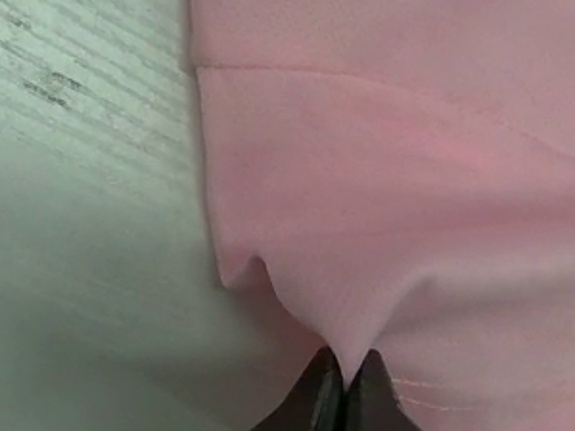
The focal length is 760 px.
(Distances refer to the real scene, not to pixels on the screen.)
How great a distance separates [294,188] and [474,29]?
0.058 metres

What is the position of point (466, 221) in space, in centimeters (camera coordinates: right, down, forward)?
(4.2, 0.1, 17.3)

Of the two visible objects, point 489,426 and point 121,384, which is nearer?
point 121,384

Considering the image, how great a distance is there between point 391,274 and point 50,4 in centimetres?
8.5

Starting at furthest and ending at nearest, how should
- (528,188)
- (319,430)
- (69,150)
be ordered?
(528,188), (69,150), (319,430)

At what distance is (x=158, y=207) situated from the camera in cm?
16.1

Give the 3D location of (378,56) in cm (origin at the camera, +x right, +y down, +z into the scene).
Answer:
(2.1, -3.5, 17.0)

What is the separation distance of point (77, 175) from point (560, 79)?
117mm

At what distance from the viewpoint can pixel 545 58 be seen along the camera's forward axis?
0.605 feet

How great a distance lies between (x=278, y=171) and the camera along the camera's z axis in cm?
16.4

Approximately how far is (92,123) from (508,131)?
3.74 inches

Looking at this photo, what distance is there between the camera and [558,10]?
185 mm

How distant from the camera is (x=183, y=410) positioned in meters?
0.164

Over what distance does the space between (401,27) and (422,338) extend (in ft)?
0.229

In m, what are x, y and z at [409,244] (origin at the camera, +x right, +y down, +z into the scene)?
(0.027, 0.006, 0.165)

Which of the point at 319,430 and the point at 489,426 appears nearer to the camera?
the point at 319,430

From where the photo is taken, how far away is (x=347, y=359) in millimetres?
137

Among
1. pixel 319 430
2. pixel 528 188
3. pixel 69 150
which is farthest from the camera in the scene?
pixel 528 188

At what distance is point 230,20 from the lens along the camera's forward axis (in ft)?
0.525

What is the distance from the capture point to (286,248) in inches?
6.36

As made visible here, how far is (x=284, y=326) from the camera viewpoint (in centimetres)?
17.0

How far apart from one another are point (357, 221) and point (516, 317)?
4.6 centimetres

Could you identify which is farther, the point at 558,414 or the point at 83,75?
the point at 558,414
